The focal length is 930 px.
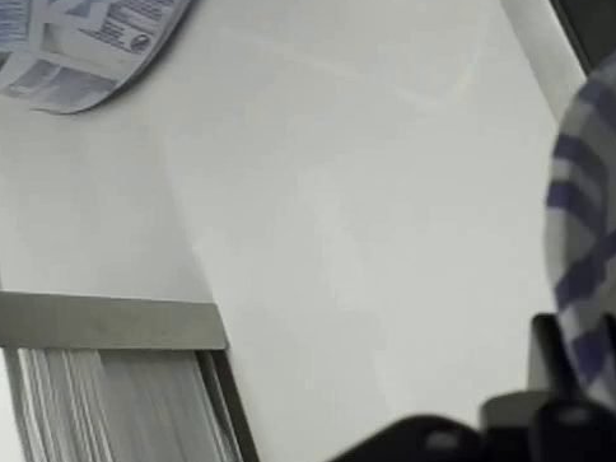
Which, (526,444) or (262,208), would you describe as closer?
(526,444)

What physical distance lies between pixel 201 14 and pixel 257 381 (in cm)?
18.4

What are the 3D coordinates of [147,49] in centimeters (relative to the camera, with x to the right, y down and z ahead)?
(-7.8, -8.9, 47.5)

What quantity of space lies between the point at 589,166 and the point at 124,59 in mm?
342

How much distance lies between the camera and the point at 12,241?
1.890 ft

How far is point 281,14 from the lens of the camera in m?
0.428

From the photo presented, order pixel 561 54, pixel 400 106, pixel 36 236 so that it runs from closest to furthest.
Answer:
pixel 561 54, pixel 400 106, pixel 36 236

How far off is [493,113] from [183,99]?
0.614 feet

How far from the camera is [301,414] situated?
389 mm

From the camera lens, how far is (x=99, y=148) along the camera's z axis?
52.1 centimetres

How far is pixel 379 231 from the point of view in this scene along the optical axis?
0.371m

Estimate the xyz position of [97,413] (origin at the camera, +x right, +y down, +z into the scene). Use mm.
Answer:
(-80, 70, 364)

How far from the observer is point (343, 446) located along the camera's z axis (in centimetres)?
37.1

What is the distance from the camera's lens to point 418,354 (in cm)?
35.0

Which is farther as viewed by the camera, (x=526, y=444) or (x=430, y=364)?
(x=430, y=364)

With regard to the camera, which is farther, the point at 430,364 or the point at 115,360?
the point at 115,360

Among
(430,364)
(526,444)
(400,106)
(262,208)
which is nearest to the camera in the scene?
(526,444)

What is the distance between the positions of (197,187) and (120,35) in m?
0.081

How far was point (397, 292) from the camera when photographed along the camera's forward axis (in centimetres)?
36.1

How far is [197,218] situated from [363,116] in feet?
0.360

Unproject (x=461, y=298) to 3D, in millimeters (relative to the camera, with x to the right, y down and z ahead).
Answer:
(57, 25, 340)

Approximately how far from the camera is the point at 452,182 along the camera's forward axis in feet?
1.145
